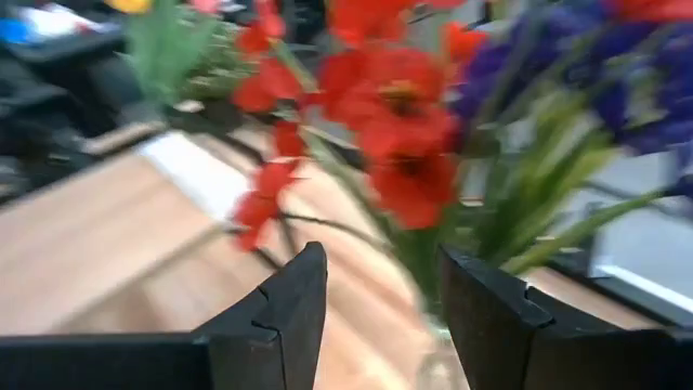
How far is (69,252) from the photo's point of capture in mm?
264

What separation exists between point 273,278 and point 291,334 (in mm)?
18

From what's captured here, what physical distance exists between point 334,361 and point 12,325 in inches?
9.09

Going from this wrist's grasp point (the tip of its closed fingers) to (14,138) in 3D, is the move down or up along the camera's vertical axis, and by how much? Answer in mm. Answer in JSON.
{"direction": "up", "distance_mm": 106}

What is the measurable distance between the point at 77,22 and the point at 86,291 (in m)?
1.139

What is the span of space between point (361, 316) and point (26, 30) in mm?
1275

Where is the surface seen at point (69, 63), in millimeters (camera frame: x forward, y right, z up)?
(933, -760, 350)

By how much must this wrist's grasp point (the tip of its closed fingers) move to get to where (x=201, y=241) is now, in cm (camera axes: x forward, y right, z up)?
(15.0, -12.2, -1.6)

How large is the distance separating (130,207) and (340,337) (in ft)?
0.730

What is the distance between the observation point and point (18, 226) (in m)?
0.301

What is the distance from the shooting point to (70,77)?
3.106 ft

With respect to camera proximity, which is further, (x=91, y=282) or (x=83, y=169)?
(x=83, y=169)

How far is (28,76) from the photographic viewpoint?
2.968ft

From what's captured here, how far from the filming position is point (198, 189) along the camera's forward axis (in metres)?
0.305

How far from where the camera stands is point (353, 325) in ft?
1.131

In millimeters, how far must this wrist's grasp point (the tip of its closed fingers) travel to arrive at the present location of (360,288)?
281

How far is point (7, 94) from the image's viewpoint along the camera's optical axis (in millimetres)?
885

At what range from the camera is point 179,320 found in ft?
1.247

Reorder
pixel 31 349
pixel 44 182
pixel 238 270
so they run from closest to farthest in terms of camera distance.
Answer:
pixel 31 349
pixel 238 270
pixel 44 182

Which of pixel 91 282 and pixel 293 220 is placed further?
pixel 293 220

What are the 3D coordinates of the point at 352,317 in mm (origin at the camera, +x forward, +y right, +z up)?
(351, -1, -124)

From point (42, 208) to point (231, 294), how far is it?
0.637 feet

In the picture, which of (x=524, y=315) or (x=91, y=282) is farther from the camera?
(x=91, y=282)

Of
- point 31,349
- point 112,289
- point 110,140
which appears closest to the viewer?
point 31,349

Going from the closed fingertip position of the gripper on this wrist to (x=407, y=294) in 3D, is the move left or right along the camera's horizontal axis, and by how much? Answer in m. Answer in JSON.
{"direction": "right", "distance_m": 0.046}

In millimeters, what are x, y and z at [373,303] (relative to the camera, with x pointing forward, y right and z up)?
(361, 20, -113)

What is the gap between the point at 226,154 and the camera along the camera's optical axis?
651mm
